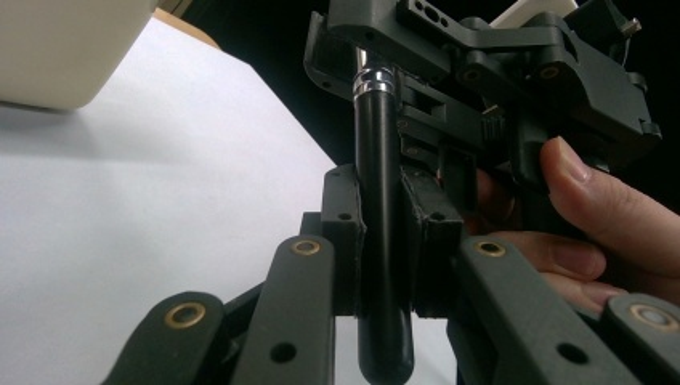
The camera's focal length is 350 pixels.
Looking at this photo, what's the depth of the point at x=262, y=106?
45.3 centimetres
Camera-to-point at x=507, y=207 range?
16.1 centimetres
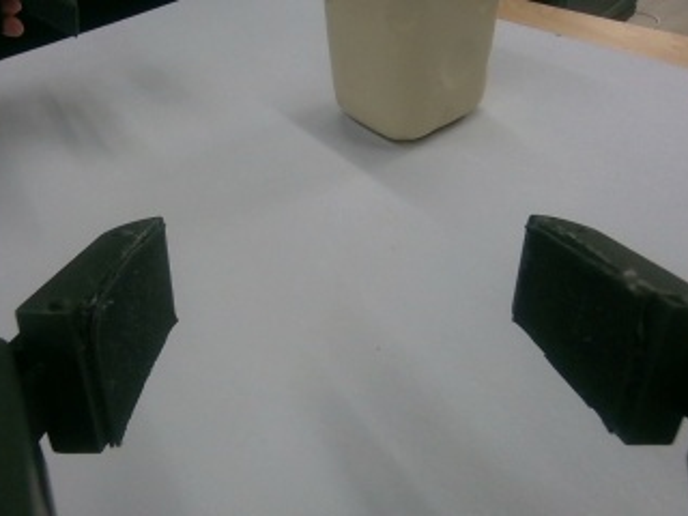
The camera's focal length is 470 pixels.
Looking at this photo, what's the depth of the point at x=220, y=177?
29.5 centimetres
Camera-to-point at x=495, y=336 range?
19.8 centimetres
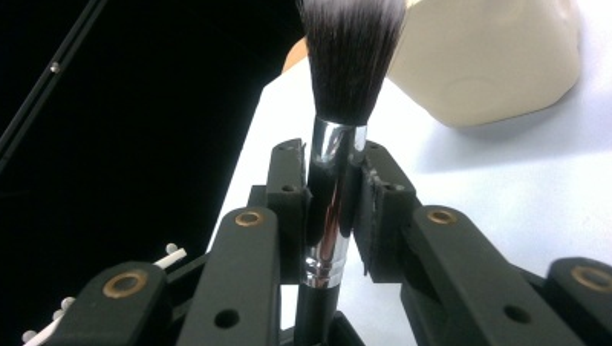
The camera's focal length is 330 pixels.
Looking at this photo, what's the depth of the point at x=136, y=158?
104.3 centimetres
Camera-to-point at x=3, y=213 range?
85.6 centimetres
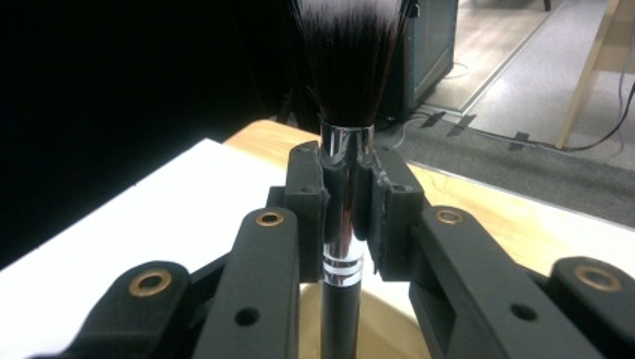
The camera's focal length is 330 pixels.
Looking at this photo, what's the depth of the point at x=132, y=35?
92.3 centimetres
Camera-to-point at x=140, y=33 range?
94.0 centimetres
